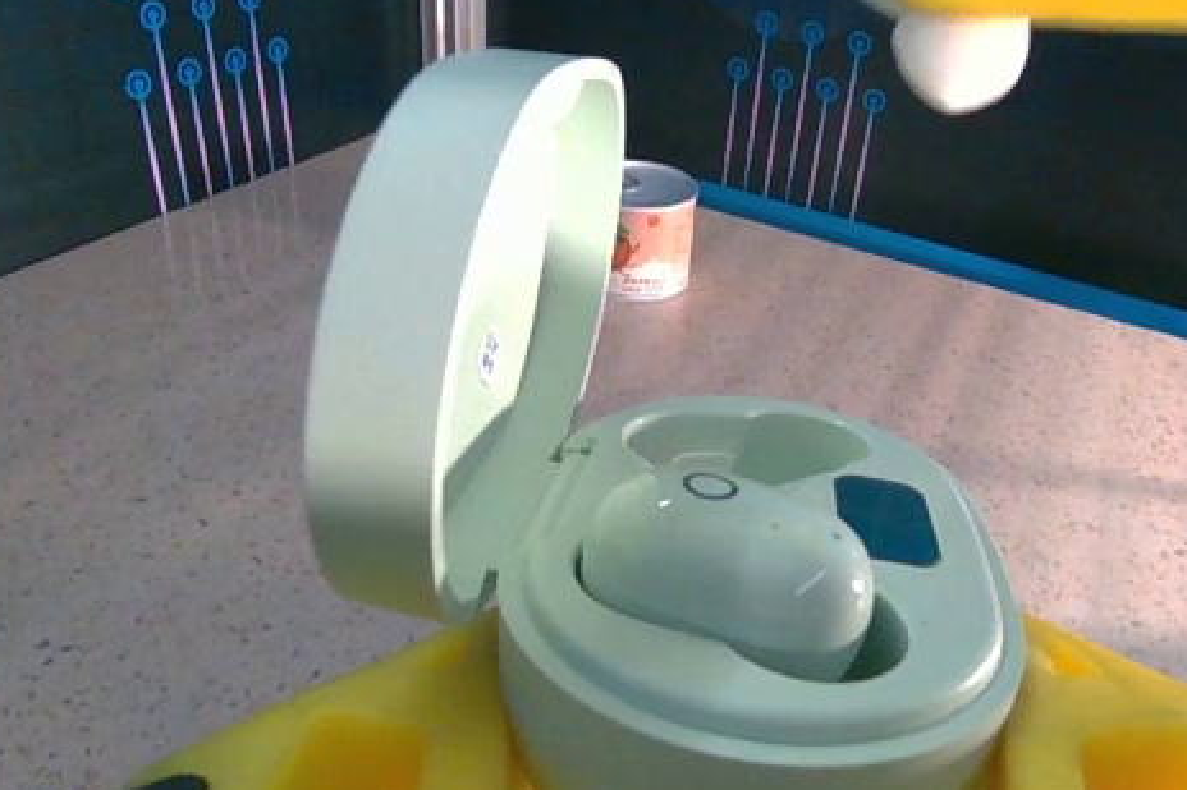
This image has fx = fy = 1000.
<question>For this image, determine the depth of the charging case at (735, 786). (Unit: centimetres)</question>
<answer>Depth: 5.8 centimetres.</answer>
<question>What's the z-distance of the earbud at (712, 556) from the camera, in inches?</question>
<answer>Estimated at 2.7 inches.</answer>
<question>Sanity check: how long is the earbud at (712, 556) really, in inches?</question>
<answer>It comes to about 0.8 inches.</answer>
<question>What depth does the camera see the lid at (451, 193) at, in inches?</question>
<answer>Somewhere near 2.4 inches.</answer>
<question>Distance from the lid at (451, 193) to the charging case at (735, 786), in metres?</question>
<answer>Somewhere around 0.040 metres.</answer>
